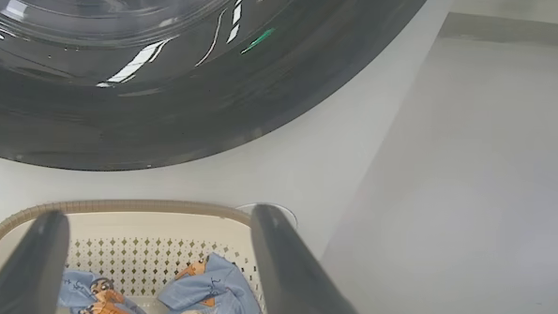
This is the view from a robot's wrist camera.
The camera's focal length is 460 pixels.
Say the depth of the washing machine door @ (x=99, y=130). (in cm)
35 cm
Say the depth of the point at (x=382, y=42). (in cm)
35 cm
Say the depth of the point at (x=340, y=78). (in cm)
36 cm
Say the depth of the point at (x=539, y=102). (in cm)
120 cm
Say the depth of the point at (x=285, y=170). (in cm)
49 cm
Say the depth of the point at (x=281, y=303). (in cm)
8 cm
